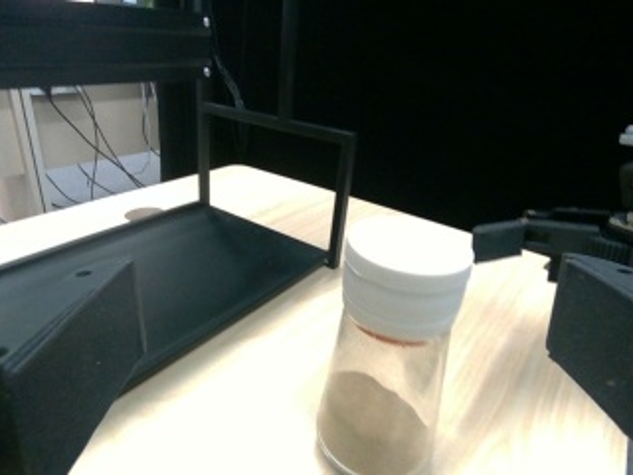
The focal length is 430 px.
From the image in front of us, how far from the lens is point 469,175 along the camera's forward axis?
0.929m

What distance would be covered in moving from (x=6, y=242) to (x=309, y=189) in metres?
0.391

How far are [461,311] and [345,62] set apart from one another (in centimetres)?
81.2

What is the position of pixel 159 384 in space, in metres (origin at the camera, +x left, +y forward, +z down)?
(0.106, 0.286, 0.099)

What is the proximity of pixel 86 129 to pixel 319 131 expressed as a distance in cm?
153.0

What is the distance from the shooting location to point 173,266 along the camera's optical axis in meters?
0.403

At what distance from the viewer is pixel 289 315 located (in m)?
0.370

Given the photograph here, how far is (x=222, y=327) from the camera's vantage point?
33.8 centimetres

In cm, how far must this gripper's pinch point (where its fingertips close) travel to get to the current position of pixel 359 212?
48.2

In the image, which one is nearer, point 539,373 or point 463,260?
point 463,260

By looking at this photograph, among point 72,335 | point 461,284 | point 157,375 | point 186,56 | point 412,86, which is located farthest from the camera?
point 412,86

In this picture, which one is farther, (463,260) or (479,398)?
(479,398)

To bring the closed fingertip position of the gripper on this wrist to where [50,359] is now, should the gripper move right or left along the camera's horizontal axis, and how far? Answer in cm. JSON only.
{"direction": "left", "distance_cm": 4.7}

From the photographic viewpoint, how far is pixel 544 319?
15.67 inches

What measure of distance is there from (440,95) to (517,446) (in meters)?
0.801

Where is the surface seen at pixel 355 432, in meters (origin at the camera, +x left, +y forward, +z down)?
(-0.020, 0.218, 0.099)

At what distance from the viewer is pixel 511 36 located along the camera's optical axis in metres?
0.821

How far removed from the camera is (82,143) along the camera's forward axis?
5.327ft

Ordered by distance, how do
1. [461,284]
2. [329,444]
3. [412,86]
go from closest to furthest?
[461,284]
[329,444]
[412,86]

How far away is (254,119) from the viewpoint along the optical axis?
1.440 feet

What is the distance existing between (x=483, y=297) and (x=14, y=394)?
1.390 feet

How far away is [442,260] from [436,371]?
0.061 metres

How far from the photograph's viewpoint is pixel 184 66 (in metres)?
0.412

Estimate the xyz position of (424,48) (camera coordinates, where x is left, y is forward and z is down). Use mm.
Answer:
(-231, 922, -405)

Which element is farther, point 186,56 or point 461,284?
point 186,56

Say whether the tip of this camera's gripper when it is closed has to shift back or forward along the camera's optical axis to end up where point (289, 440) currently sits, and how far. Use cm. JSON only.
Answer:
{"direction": "forward", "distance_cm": 14.4}

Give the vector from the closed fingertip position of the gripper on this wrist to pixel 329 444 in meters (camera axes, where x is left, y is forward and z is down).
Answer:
(0.001, 0.120, 0.105)
